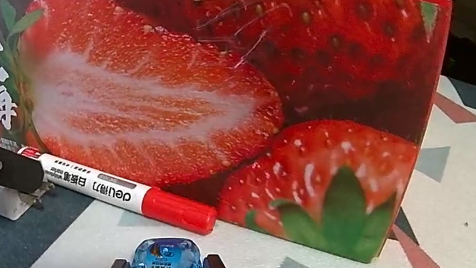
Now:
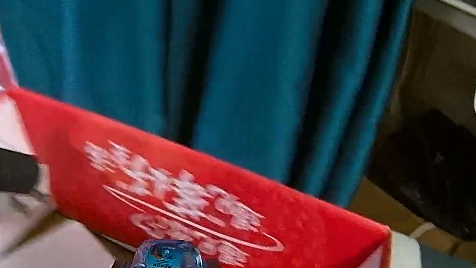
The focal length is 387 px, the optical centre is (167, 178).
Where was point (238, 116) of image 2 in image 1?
out of view
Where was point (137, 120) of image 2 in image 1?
hidden
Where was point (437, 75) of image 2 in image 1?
hidden
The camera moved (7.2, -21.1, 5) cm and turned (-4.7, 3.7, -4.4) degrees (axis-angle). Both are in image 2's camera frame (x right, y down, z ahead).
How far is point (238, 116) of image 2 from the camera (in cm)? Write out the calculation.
Match in image 1: out of view, so can't triangulate
Estimated depth ≈ 41.3 cm
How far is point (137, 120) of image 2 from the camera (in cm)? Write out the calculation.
Match in image 1: hidden, so can't triangulate
Estimated depth ≈ 48.5 cm
